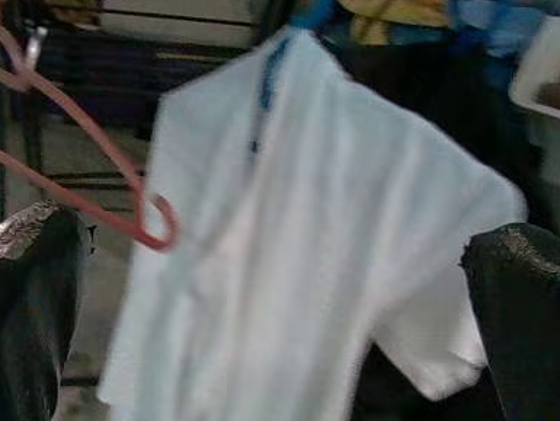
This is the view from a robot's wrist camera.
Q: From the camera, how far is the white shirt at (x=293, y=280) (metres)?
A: It's about 0.49 m away.
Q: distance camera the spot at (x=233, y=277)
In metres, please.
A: About 0.52 m from the camera.
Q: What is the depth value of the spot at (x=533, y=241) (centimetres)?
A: Its depth is about 9 cm.
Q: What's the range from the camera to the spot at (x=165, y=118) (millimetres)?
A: Looks like 545 mm.
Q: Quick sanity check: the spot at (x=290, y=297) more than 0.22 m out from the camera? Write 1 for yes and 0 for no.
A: 1
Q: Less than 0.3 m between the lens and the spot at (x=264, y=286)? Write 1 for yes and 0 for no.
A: 0
